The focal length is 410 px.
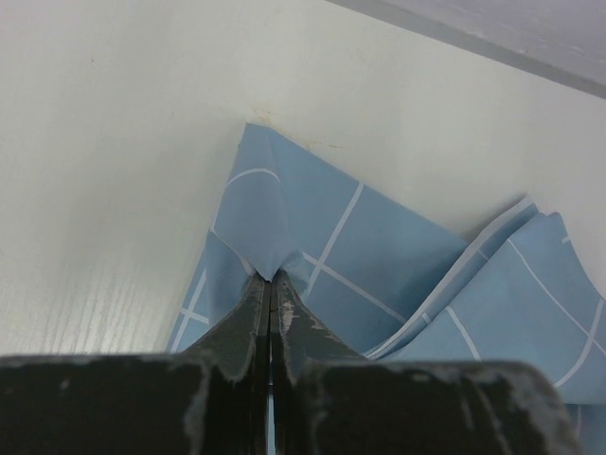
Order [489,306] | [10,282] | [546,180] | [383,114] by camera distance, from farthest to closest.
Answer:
[546,180] > [383,114] > [489,306] > [10,282]

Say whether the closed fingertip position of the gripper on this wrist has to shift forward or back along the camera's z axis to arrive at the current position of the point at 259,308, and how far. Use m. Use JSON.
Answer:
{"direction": "back", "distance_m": 0.045}

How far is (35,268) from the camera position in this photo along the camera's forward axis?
19.8cm

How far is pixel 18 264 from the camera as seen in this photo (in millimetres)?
196

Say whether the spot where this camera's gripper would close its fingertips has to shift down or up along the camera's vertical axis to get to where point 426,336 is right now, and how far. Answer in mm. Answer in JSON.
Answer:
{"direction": "down", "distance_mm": 41}

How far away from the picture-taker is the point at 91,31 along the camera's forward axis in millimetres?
216

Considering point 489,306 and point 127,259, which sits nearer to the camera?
point 127,259

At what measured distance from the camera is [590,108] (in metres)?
0.29

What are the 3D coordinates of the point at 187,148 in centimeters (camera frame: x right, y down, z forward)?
(-6.4, -4.4, 22.3)

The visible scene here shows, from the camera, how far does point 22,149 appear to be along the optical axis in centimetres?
20.2

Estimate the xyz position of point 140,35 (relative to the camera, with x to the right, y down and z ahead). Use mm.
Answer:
(-91, -107, 223)

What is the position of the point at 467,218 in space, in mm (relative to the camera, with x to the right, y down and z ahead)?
(101, -6, 260)

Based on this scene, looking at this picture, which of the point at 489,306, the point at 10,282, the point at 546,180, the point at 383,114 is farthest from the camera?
the point at 546,180

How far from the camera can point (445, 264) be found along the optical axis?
249 millimetres

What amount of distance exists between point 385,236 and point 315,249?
0.141 ft

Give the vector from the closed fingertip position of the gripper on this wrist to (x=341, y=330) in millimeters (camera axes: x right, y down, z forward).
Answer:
(33, 39, 86)

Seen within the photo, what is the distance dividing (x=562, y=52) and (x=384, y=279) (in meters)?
0.20

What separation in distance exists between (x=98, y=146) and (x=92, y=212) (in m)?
0.04

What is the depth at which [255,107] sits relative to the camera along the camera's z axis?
0.769ft

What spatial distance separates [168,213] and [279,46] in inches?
4.67

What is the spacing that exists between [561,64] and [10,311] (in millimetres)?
376

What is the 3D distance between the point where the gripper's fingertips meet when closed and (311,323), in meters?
0.06

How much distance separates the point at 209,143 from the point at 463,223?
6.33 inches

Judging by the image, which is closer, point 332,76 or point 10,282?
point 10,282

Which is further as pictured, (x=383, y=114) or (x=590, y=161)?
(x=590, y=161)

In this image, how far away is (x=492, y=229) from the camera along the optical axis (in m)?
0.26

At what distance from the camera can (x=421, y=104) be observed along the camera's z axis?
261 mm
